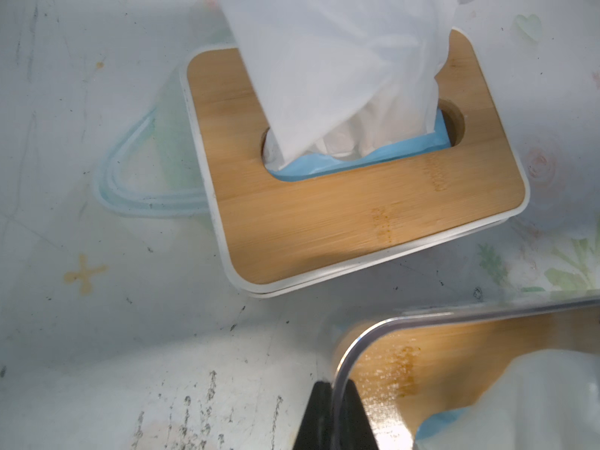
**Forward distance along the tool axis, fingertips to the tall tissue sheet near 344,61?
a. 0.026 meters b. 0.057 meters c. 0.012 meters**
c

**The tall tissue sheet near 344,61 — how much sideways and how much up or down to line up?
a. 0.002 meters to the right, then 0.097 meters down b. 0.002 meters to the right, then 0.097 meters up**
b

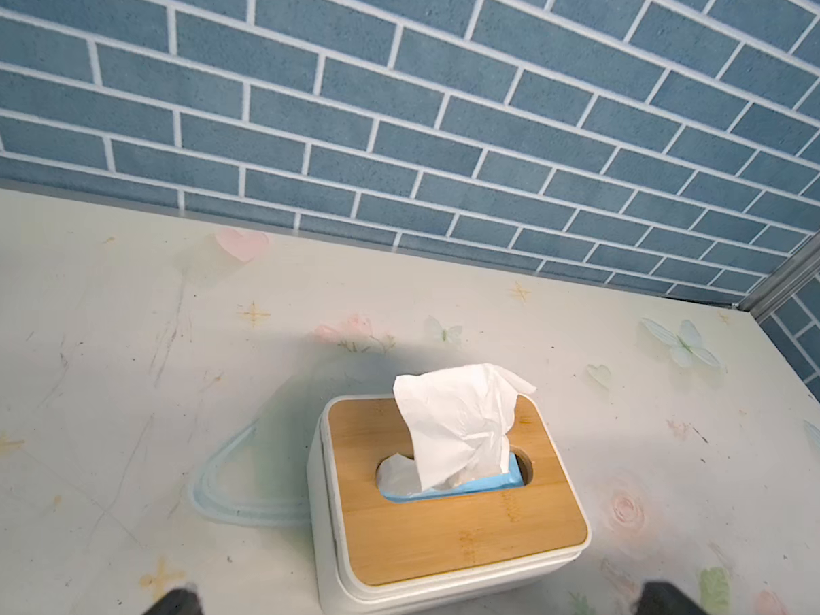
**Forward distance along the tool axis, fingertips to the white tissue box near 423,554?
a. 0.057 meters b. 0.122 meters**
b

